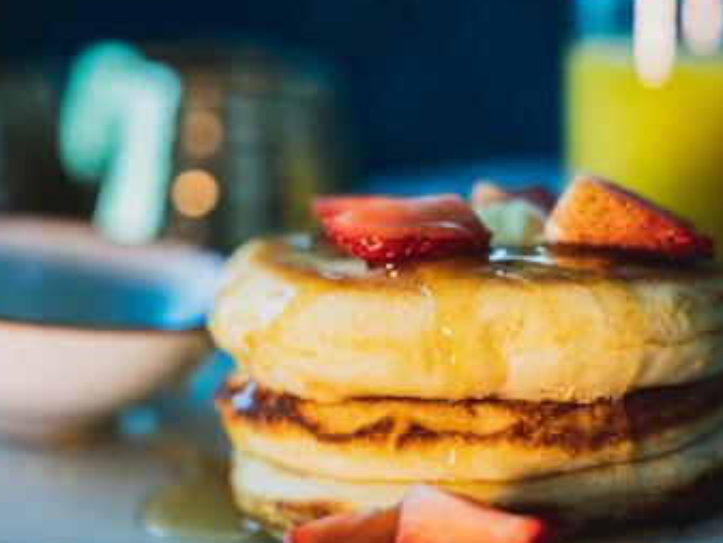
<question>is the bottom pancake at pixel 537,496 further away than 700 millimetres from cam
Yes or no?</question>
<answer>No.</answer>
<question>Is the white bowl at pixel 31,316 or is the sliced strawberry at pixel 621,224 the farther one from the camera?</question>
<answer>The white bowl.</answer>
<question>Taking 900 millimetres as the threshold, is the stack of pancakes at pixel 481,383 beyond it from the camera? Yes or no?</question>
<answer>No.</answer>
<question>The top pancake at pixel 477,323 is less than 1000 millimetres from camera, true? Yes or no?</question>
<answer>Yes.</answer>
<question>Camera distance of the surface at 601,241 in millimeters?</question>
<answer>About 479 millimetres.</answer>
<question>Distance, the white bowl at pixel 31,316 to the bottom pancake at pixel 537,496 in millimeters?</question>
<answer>About 182 millimetres.</answer>
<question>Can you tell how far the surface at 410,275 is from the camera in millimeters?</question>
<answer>About 460 millimetres.</answer>
